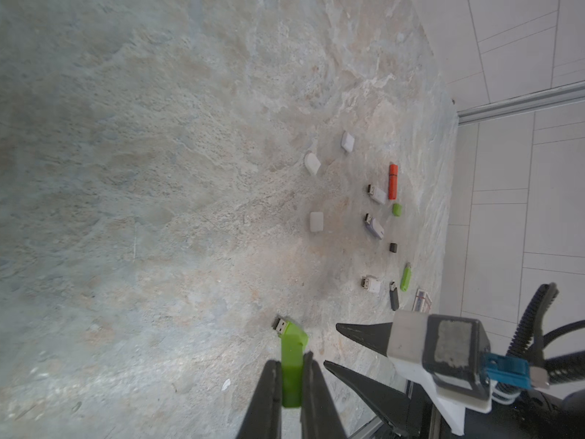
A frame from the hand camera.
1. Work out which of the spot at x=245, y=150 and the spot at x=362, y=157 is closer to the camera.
the spot at x=245, y=150
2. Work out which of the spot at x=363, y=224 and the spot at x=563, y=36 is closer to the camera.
the spot at x=363, y=224
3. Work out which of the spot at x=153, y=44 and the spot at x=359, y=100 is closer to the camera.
the spot at x=153, y=44
